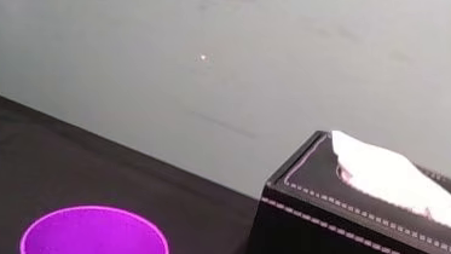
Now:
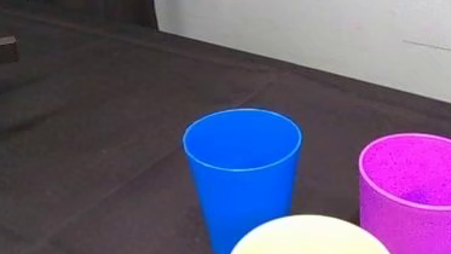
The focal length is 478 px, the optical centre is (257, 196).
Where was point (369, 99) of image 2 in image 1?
[120, 164]
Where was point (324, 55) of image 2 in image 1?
[110, 113]
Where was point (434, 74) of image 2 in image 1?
[212, 146]
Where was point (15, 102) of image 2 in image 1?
out of view
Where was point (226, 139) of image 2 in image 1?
out of view
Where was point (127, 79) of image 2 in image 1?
out of view
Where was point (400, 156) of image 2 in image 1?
[87, 230]
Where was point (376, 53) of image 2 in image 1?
[160, 119]
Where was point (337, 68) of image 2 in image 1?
[122, 128]
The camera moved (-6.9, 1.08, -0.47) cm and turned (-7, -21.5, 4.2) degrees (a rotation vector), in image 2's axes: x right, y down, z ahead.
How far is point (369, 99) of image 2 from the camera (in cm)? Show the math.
Same point in image 1: (120, 164)
Lens distortion: small
With the camera's turn undone = (120, 164) rotated by (7, 21.5, -4.2) degrees = (298, 110)
Disparity in x = 298 − 369 = -71 px
Pixels from centre = 298 − 257 = 41 px
Depth = (focal length × move right − pixels from centre × move ahead) ÷ disparity = (478 × (-6.9) − 41 × (-0.47)) ÷ (-71) = (-3298.2 − (-19.27)) ÷ (-71) = -3278.93 ÷ (-71) = 46.2 cm
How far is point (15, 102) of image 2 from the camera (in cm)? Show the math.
Same point in image 1: out of view, so can't triangulate
Estimated depth ≈ 47.7 cm
